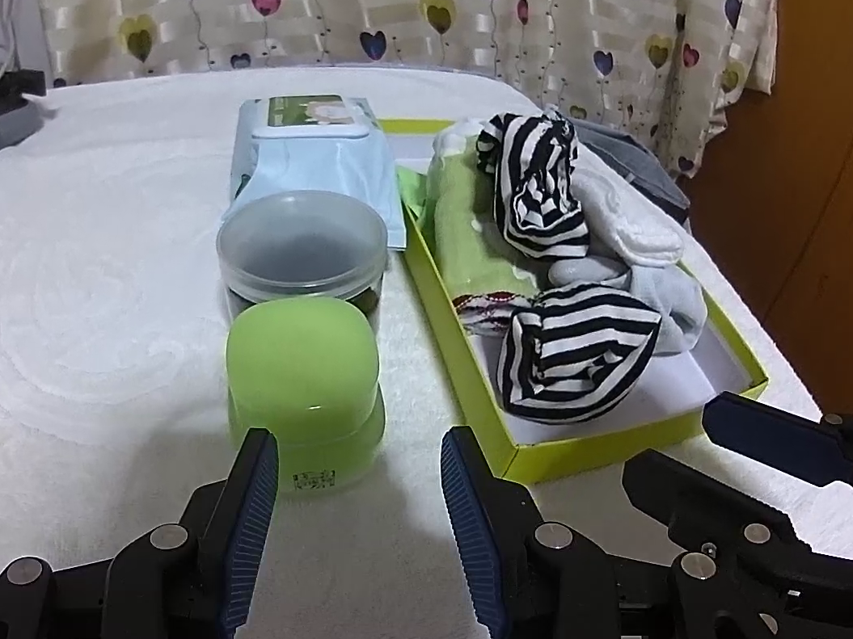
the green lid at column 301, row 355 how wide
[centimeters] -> ~4.6 cm
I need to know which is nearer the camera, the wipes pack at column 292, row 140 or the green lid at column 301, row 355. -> the green lid
